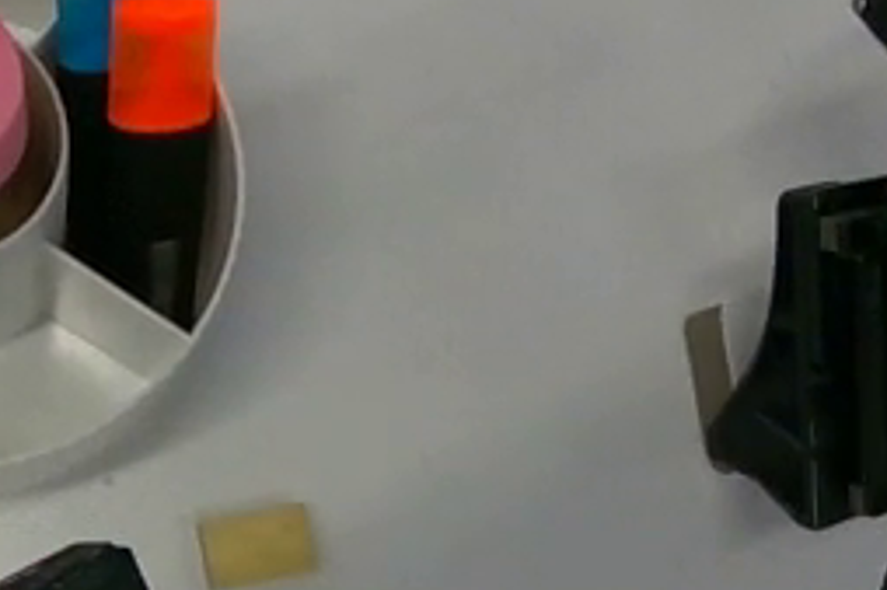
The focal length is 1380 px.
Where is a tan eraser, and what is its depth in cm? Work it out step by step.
Position in the image: (263, 542)
Endpoints: (204, 555), (311, 537)
Size in pixels = √((311 − 204)² + (555 − 537)²) = 109 px
Real size ≈ 3.3 cm
Depth = focal length × real size ÷ size in pixels = 1380 × 3.3 ÷ 109 = 41.8 cm
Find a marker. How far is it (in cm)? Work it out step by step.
Position in the image: (162, 96)
Endpoints: (115, 155), (212, 157)
Size in pixels = √((212 − 115)² + (157 − 155)²) = 97 px
Real size ≈ 2.4 cm
Depth = focal length × real size ÷ size in pixels = 1380 × 2.4 ÷ 97 = 34.1 cm
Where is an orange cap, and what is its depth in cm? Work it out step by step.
Position in the image: (162, 26)
Endpoints: (113, 61), (214, 61)
Size in pixels = 214 − 113 = 101 px
Real size ≈ 2.4 cm
Depth = focal length × real size ÷ size in pixels = 1380 × 2.4 ÷ 101 = 32.8 cm
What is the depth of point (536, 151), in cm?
48.8
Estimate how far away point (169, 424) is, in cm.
42.8
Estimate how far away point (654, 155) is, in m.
0.504
